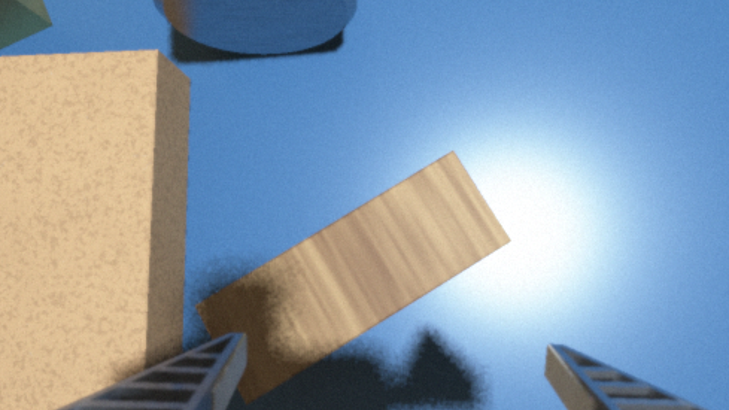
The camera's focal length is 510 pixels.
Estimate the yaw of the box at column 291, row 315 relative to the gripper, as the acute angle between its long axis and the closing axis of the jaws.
33°
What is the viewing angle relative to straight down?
7°
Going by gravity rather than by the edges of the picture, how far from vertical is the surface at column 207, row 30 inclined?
0°
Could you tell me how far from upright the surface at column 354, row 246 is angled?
90°
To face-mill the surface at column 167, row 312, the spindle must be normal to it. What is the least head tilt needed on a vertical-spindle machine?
90°
